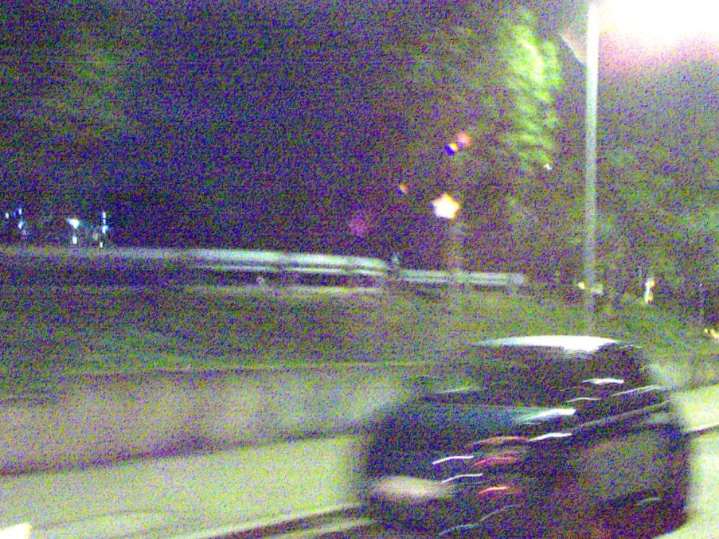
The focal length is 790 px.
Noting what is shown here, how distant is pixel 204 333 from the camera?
33.3ft

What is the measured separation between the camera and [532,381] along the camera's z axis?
7777 millimetres

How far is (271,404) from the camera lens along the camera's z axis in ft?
31.3

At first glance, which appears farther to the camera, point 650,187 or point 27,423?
point 650,187

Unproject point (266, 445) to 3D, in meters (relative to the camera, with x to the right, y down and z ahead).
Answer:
(-1.09, 1.97, 9.10)

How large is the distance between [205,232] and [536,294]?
5711 centimetres

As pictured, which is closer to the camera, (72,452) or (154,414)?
(72,452)

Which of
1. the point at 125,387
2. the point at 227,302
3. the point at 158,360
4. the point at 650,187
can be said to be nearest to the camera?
the point at 125,387

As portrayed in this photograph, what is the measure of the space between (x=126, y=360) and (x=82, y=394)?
1130 mm

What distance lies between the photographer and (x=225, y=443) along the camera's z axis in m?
8.93

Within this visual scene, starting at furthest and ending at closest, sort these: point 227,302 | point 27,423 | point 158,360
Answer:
point 227,302
point 158,360
point 27,423

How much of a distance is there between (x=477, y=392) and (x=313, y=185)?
64.9m

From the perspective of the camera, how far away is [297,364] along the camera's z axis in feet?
32.5

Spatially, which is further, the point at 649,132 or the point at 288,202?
the point at 288,202

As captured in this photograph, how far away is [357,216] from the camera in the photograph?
64.2m

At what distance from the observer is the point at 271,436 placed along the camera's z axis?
951 cm

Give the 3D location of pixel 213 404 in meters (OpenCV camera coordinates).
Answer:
(-1.66, 1.47, 8.81)

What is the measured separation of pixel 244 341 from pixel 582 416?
17.0ft

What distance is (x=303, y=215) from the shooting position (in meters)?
69.6

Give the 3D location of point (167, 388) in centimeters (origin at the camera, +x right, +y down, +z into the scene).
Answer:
(-207, 123, 829)

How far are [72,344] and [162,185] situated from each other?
69293 mm

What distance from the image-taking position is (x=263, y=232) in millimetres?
72298

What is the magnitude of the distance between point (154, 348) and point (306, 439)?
85.8 inches
